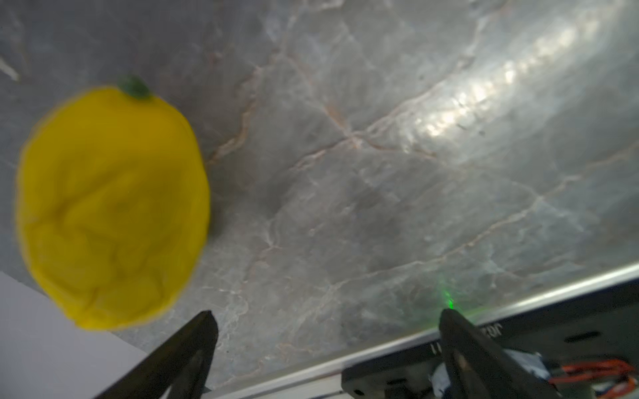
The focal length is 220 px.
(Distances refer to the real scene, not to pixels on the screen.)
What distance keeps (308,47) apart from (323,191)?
2.06 inches

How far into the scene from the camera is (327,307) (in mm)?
144

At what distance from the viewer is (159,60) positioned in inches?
3.24

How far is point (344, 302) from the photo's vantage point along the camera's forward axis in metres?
0.140

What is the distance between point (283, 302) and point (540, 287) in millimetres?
147

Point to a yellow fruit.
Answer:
[111, 207]

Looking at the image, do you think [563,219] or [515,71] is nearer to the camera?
[515,71]

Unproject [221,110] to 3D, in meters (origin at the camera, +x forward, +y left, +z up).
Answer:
(0.089, 0.040, 0.032)

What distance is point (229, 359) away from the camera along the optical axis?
19.5 cm

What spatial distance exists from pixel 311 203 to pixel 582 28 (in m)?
0.104

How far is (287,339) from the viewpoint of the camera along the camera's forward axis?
16.8 cm

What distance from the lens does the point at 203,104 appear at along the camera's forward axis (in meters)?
0.089

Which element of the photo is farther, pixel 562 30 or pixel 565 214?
pixel 565 214

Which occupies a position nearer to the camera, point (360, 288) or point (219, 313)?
point (360, 288)

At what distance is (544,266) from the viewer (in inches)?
4.34

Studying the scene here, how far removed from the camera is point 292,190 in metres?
0.104

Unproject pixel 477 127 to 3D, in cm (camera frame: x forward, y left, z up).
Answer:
(8.2, -5.7, 2.4)

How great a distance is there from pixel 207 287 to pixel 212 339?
61mm
